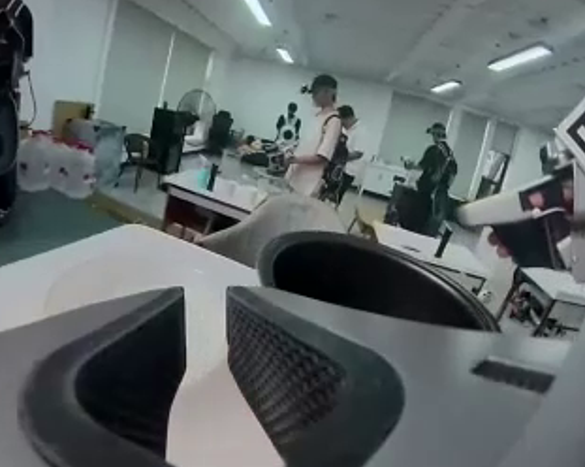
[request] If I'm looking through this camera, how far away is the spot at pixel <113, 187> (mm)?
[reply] 3026 millimeters.
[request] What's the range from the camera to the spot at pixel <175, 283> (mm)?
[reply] 433 millimeters.
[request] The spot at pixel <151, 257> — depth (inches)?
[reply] 18.2 inches.
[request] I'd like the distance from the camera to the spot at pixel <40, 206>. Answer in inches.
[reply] 64.0 inches.
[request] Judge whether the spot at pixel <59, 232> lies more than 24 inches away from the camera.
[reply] Yes.
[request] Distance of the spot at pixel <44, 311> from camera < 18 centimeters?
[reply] No.
